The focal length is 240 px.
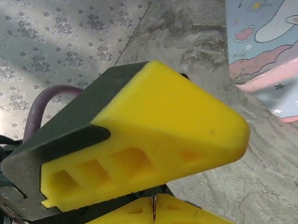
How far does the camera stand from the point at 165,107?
63 millimetres

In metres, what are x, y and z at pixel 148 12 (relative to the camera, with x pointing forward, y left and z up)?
(0.660, 0.001, 0.270)

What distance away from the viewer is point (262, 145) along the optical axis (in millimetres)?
220

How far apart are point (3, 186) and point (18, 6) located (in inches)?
25.08

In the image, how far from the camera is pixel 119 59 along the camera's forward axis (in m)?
0.657

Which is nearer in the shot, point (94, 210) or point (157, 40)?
point (94, 210)

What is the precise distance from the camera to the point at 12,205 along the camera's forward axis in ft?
0.262

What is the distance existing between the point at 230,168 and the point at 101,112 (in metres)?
0.206

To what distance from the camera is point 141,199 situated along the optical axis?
86 millimetres

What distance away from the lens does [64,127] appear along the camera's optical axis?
0.217 feet

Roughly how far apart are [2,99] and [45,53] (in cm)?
15.8

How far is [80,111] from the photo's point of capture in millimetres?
71

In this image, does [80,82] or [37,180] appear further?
[80,82]

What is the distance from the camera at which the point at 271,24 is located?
177 mm

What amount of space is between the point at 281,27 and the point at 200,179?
0.164 meters

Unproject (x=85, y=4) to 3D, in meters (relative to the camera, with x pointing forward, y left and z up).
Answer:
(0.646, 0.170, 0.286)

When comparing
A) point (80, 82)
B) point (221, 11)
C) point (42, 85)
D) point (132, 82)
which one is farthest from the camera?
point (80, 82)

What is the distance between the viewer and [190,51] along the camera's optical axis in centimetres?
39.6

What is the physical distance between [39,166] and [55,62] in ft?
2.081

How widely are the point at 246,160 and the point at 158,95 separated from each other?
0.623ft

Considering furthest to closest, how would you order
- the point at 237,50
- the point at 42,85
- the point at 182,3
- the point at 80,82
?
the point at 80,82 > the point at 42,85 > the point at 182,3 > the point at 237,50

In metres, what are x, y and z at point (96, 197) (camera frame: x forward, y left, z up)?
(0.070, 0.015, -0.025)

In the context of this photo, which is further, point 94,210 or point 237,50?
point 237,50
